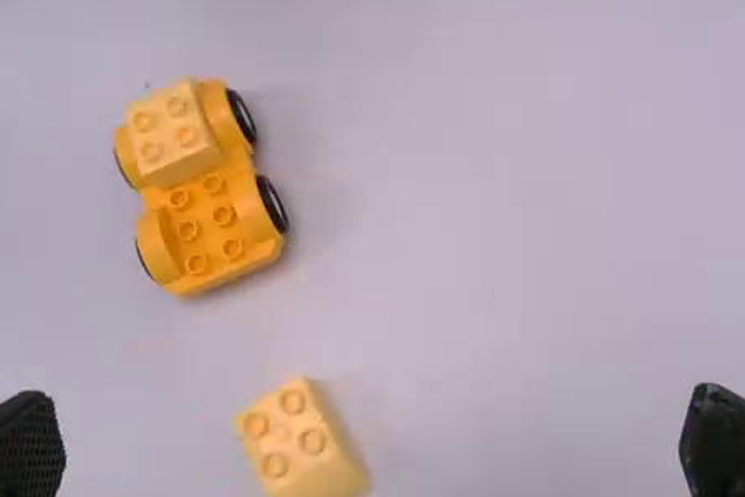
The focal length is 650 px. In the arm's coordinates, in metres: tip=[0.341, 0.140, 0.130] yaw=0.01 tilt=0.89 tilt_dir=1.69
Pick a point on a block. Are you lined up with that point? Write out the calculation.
Block: at (308, 469)
Going straight down, the gripper lands at: (435, 462)
Error right in the image ≈ -0.044 m
Error up in the image ≈ -0.003 m
Image right, in the arm's axes = (cos(yaw), sin(yaw)) = (cos(0.01), sin(0.01)) = (1.000, 0.010)
Image up, in the arm's axes = (-sin(yaw), cos(yaw)) = (-0.010, 1.000)
Move = error right × image right + error up × image up = -0.044 × (1.000, 0.010) + (-0.003) × (-0.010, 1.000) = (-0.044, -0.003) m
Goal = tip + move = (0.341, 0.140) + (-0.044, -0.003) = (0.297, 0.137) m
Distance to move = √((-0.044)² + (-0.003)²) = 0.044 m
Lined up (within 0.02 m)? 0.044 ≥ 0.02, so no
